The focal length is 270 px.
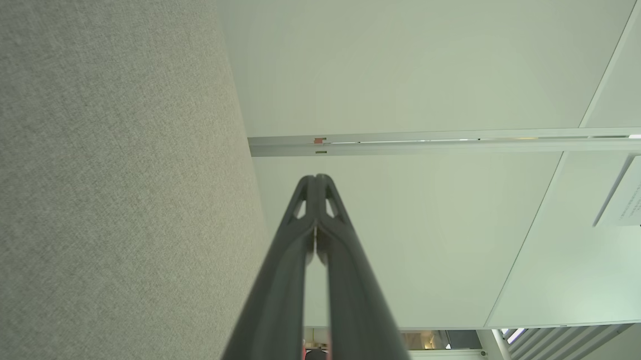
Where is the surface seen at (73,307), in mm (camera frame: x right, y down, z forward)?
(-147, 77, 151)

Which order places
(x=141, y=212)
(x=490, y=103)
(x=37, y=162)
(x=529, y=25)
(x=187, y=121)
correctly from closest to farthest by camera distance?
1. (x=37, y=162)
2. (x=141, y=212)
3. (x=187, y=121)
4. (x=529, y=25)
5. (x=490, y=103)

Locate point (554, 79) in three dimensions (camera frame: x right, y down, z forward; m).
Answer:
(0.532, -0.228, 0.613)

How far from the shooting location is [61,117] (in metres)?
0.14

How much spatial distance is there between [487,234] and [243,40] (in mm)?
908

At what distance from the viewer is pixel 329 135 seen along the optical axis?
75.3cm

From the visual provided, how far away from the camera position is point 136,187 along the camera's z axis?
193 mm

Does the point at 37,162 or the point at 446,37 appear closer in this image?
the point at 37,162

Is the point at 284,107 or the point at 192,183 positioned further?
the point at 284,107

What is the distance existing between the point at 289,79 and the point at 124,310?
604 mm

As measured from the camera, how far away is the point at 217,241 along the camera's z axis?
0.32 m

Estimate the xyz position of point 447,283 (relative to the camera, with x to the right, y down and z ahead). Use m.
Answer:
(0.458, 0.377, 1.016)

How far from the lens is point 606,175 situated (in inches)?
29.30

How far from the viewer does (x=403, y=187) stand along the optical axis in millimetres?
811

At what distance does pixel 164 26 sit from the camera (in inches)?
8.67

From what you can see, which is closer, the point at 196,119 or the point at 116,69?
the point at 116,69

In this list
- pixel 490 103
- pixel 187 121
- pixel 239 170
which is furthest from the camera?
pixel 490 103

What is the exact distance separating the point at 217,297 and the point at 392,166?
0.59m

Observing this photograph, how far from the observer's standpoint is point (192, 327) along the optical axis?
0.27 metres

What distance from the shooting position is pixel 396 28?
59.2 cm

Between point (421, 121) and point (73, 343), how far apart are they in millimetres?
725

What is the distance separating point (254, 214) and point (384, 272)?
0.69m

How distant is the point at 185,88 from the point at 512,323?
56.25 inches
